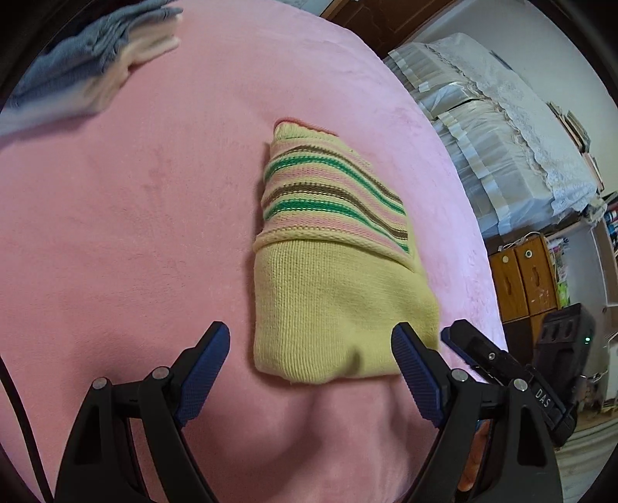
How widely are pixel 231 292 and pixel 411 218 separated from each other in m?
0.266

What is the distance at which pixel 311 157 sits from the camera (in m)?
0.175

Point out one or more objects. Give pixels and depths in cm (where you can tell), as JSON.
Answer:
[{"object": "pink bedspread", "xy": [128, 232], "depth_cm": 13.0}, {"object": "folded yellow sweater", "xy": [332, 279], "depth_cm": 15.0}, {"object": "covered cabinet", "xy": [502, 128]}]

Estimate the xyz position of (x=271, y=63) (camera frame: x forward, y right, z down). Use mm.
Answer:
(294, -62, -336)

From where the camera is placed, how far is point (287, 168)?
0.174 meters

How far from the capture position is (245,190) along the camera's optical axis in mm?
189

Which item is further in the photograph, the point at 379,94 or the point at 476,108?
the point at 476,108

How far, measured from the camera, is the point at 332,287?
150 mm

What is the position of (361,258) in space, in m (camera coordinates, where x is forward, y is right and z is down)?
(0.161, 0.037, -0.003)

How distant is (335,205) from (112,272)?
0.161m

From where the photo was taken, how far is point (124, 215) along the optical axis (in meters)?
0.131

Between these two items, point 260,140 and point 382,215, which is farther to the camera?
point 260,140

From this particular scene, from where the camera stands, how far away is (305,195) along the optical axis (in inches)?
6.41

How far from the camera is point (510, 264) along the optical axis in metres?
0.816

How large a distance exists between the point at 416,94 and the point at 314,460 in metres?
1.618

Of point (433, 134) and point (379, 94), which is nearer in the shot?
point (379, 94)

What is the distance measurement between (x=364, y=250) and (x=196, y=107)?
0.225 meters

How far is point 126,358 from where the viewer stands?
106mm
